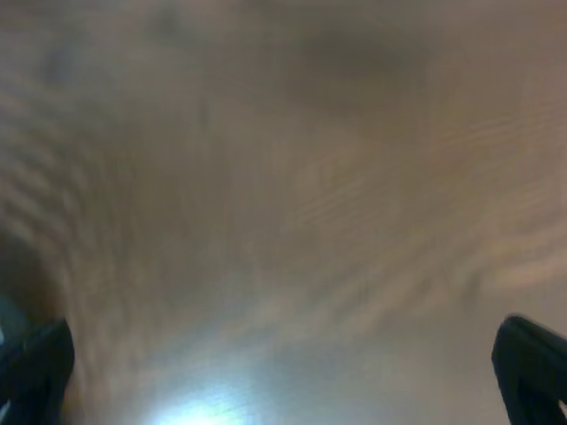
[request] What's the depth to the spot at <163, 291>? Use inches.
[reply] about 11.5 in
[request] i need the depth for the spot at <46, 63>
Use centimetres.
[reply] about 30.7 cm
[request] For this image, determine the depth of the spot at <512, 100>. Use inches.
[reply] about 11.9 in
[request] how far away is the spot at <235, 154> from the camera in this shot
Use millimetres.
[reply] about 300 mm
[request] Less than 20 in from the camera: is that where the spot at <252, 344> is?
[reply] yes
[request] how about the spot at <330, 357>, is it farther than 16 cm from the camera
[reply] yes
